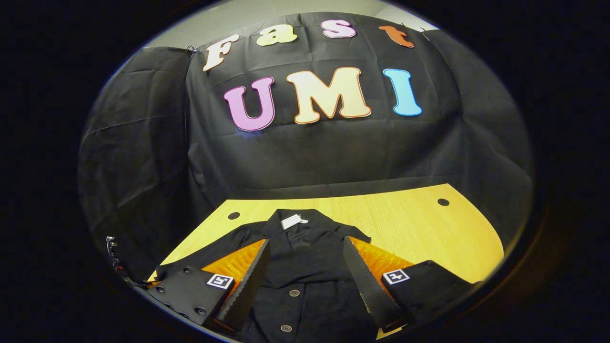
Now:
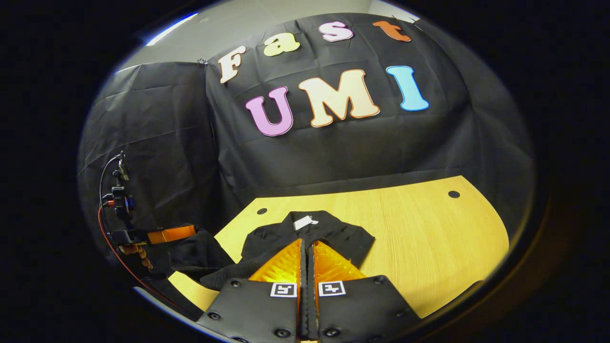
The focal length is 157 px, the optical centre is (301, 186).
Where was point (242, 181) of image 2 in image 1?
[212, 180]
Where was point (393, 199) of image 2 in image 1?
[383, 207]
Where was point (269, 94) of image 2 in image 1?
[253, 84]
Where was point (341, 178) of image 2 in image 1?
[321, 182]
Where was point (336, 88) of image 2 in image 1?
[328, 84]
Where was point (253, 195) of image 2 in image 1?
[224, 196]
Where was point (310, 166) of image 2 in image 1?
[288, 167]
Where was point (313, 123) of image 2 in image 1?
[298, 119]
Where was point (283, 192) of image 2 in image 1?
[258, 195]
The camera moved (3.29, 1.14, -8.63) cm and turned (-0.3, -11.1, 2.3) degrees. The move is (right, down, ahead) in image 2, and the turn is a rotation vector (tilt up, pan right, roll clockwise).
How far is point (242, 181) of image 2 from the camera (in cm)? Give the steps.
In image 1: (212, 180)
Lens distortion: too large to triangulate
Estimated depth ~ 101.3 cm
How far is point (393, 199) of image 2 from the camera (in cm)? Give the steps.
In image 1: (383, 207)
Lens distortion: too large to triangulate
Estimated depth ~ 50.7 cm
